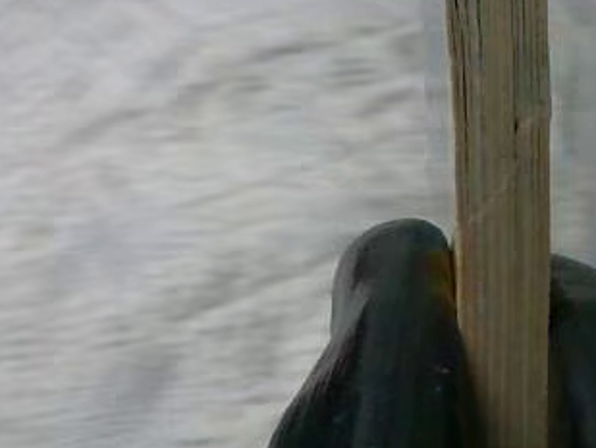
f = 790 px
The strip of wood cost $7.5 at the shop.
What distance separates the spot at (496, 143) from the camera? (in cm) Answer in JSON. -> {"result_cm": 7}
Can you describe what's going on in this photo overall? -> A straight, wood-like strip stands upright between two dark gripper fingers on the right side of the view. Behind it is a pale, whitish-grey surface with soft, uneven streaks and shadows.
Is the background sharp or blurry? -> The background is blurry, with streaks that look like motion blur.
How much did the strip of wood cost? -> The strip of wood cost $7.5.
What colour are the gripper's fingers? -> They are a dark, nearly black colour.
